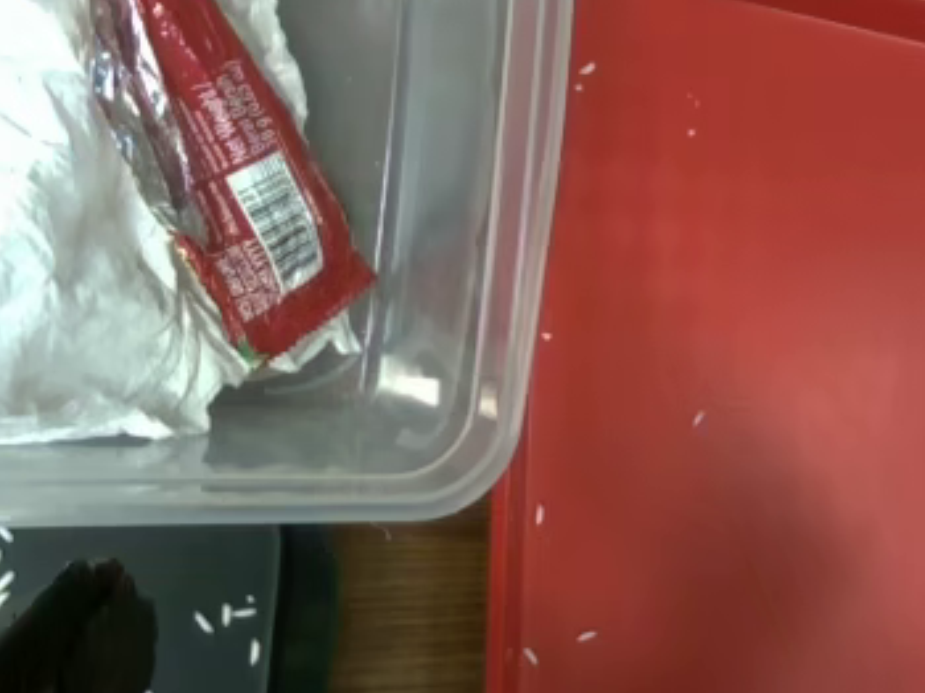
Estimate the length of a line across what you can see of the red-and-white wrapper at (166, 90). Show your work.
Physical size ≈ 3.7 cm
Edge pixels: (113, 120), (246, 45)
Size in the image = √((246 − 113)² + (120 − 45)²) = 153 px
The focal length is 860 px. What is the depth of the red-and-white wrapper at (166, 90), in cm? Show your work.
Depth = focal length × physical size / size in the image = 860 × 3.7 / 153 = 20.8 cm
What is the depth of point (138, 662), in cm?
9.4
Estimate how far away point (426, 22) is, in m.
0.257
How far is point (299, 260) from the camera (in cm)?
21.5
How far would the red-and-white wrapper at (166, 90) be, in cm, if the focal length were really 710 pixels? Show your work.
Depth = focal length × physical size / size in the image = 710 × 3.7 / 153 = 17.2 cm
